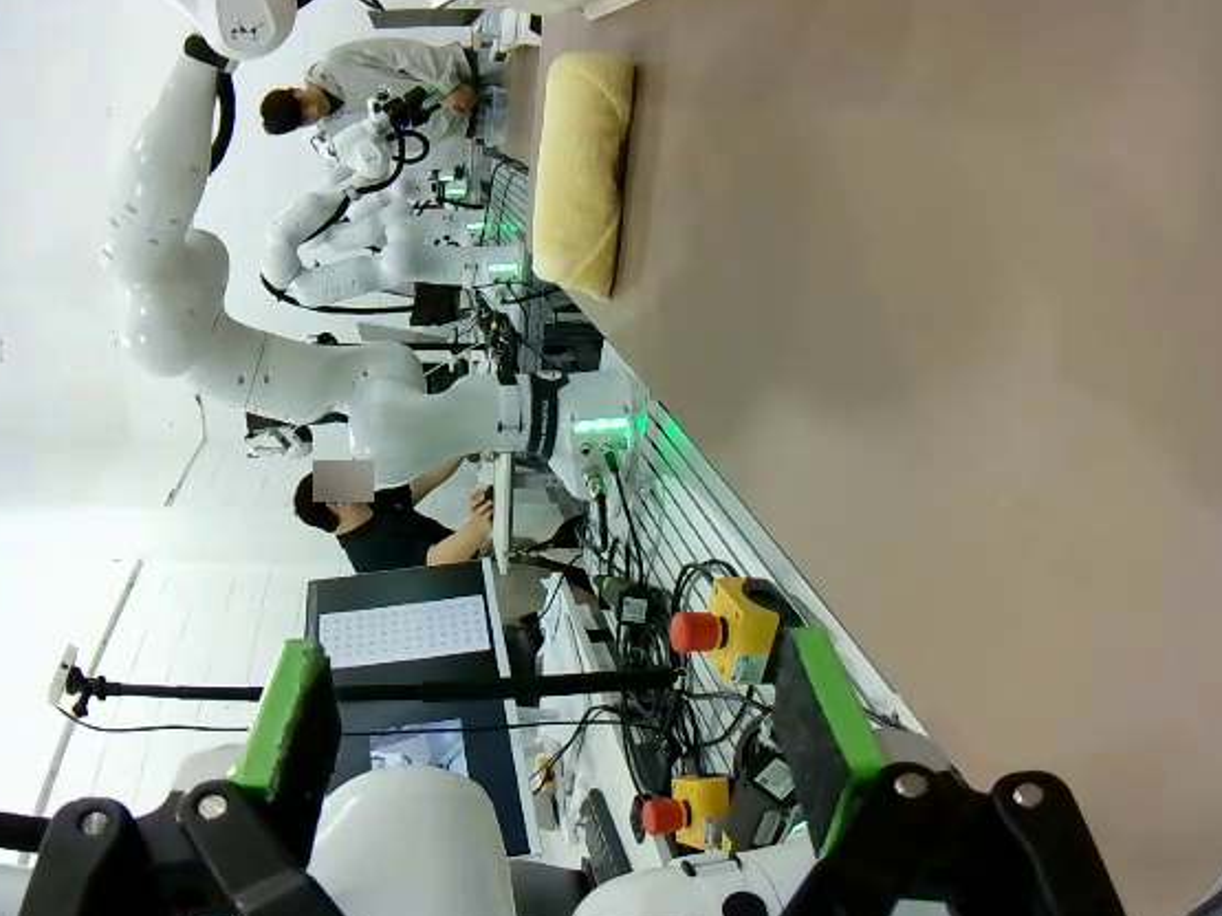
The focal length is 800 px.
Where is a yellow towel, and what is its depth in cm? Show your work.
Position in the image: (586, 172)
Endpoints: (535, 169), (623, 179)
Apparent size = √((623 − 535)² + (179 − 169)²) = 89 px
True size ≈ 8.0 cm
Distance from the camera = focal length × true size / apparent size = 800 × 8.0 / 89 = 71.9 cm
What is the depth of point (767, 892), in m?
0.398
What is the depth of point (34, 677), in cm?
356.7
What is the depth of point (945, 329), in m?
0.288
